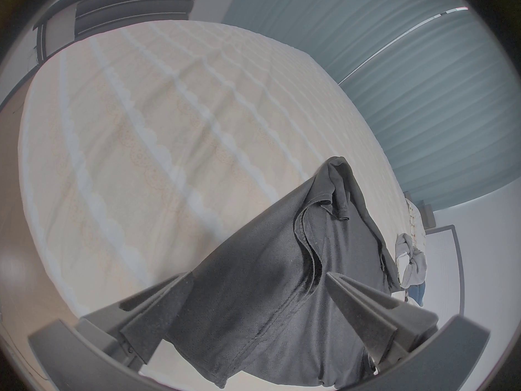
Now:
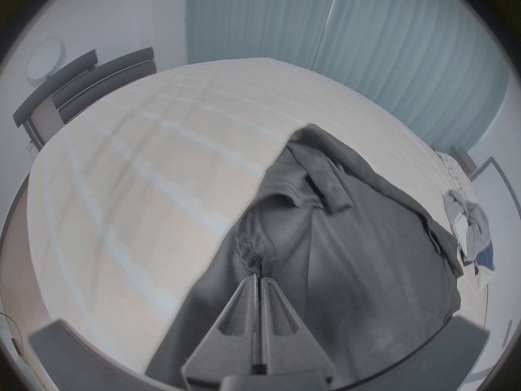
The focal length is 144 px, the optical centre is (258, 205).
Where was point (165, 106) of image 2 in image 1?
[235, 74]
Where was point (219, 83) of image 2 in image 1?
[277, 73]
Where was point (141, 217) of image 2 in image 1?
[235, 191]
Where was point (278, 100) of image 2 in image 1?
[320, 118]
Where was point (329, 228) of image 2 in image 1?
[338, 232]
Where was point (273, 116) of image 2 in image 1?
[317, 135]
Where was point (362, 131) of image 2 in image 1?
[363, 168]
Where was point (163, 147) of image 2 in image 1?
[244, 126]
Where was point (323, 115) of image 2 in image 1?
[344, 145]
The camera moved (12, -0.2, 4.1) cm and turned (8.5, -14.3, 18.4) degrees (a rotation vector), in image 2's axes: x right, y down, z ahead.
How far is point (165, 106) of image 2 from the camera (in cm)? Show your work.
In image 1: (235, 74)
Lens distortion: too large to triangulate
Estimated depth ≈ 20.7 cm
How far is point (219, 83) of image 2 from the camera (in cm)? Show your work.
In image 1: (277, 73)
Lens distortion: too large to triangulate
Estimated depth ≈ 28.9 cm
